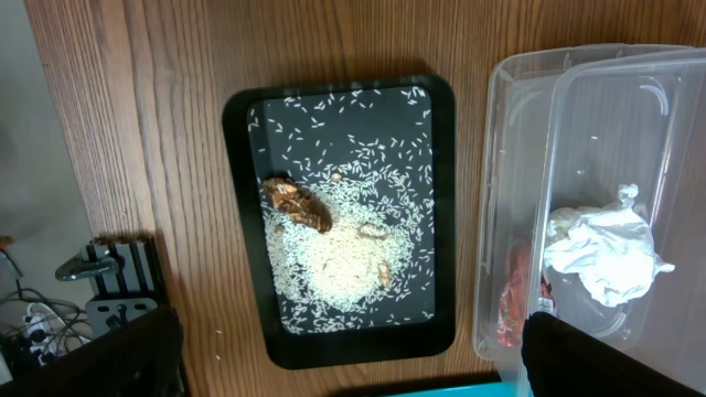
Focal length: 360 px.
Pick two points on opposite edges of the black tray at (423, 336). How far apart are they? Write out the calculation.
Real span ≈ 20.5 cm
Edges: (244, 231), (453, 213)
Apparent span = √((453 - 244)² + (231 - 213)²) = 210 px
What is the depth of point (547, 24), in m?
0.308
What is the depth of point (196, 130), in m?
0.320
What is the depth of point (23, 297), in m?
1.076
